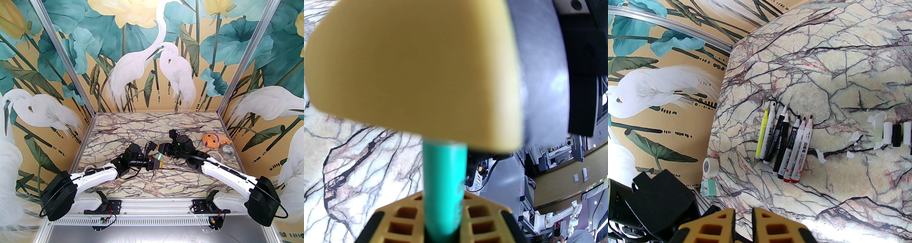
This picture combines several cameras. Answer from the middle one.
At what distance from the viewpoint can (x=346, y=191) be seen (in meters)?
0.169

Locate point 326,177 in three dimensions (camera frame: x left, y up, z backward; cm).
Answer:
(15.6, -8.2, -15.6)

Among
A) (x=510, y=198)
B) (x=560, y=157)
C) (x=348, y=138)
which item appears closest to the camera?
(x=348, y=138)

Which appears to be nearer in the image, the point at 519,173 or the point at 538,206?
the point at 519,173

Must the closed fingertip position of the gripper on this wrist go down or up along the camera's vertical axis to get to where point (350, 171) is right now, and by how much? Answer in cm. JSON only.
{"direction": "down", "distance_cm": 3.4}

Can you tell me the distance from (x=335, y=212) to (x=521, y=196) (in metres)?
0.771

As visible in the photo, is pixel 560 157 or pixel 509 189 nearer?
pixel 509 189

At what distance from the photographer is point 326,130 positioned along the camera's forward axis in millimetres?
183

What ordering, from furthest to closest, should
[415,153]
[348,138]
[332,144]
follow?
1. [415,153]
2. [348,138]
3. [332,144]

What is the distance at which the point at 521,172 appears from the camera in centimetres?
78.0

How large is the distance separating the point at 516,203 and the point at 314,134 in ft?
2.497

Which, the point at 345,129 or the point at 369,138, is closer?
the point at 345,129

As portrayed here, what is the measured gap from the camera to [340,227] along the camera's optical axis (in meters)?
0.133

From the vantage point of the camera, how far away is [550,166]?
2854 millimetres

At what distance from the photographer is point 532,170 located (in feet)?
8.694

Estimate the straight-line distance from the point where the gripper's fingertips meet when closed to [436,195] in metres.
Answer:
0.049

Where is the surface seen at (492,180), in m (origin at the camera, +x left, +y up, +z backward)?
(-0.168, -0.213, -0.481)

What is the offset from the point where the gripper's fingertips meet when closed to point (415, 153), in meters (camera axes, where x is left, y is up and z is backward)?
(0.046, -0.025, -0.208)

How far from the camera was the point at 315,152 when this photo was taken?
0.157 meters

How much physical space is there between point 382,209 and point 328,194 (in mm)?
161

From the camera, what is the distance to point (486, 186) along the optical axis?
44.2 centimetres

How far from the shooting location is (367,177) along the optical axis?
205 millimetres

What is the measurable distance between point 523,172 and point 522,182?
0.264 ft

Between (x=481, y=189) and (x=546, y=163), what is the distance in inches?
134.26

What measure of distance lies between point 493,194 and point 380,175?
38.5 centimetres

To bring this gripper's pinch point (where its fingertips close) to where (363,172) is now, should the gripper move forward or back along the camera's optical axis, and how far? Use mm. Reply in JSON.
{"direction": "forward", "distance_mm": 113}

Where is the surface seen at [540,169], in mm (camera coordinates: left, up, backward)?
(-2026, -1097, -2646)
